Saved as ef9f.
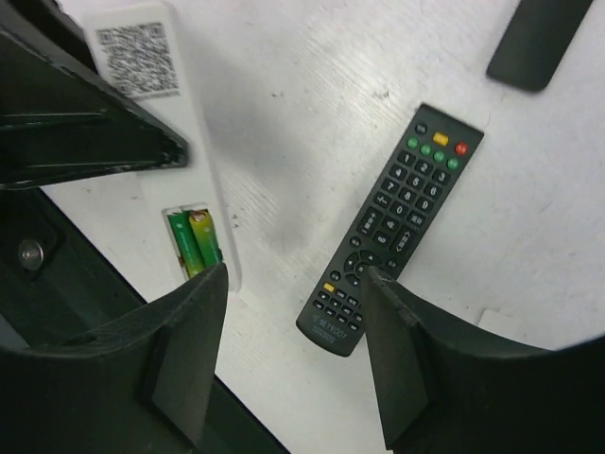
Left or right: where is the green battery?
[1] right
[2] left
[2]
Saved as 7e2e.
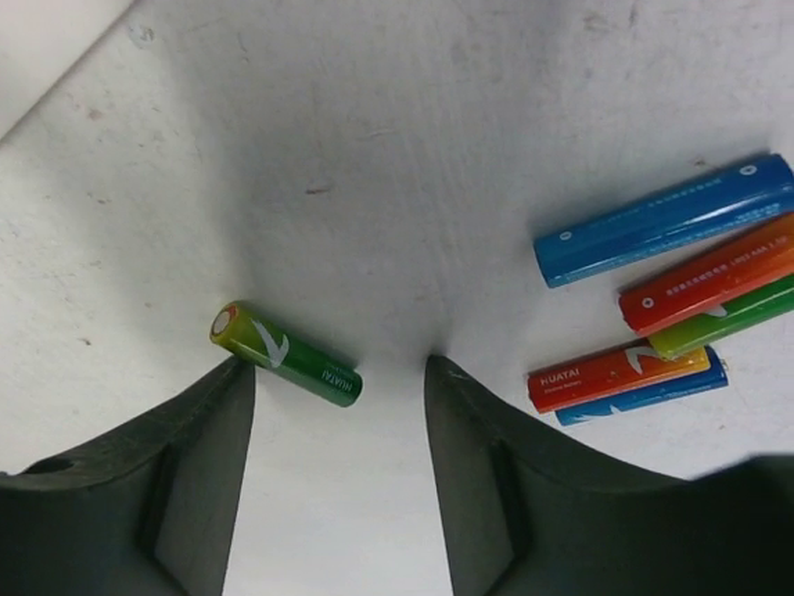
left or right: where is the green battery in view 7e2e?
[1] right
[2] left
[2]
